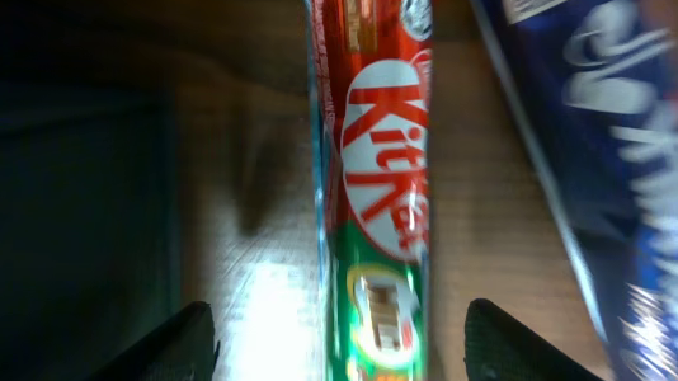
Q1. Which has the larger distance to the camera, the spot at pixel <455, 222> or the spot at pixel <621, 200>? Reply in plain English.
A1. Probably the spot at pixel <455, 222>.

Q2. Measure how far the spot at pixel <76, 202> and the spot at pixel <621, 200> are from each other. (in centimetres) Reply in plain English.
A2. About 13.2 cm apart.

Q3. Give an estimate of the distance between the spot at pixel <455, 222> and the spot at pixel <182, 269>. (in centimetres) Reply in plain English.
A3. They're about 7.8 cm apart.

Q4. Please tell me the depth of the spot at pixel <158, 93> as seen from the camera. (in centimetres) Reply in plain English.
A4. Estimated at 10.2 cm.

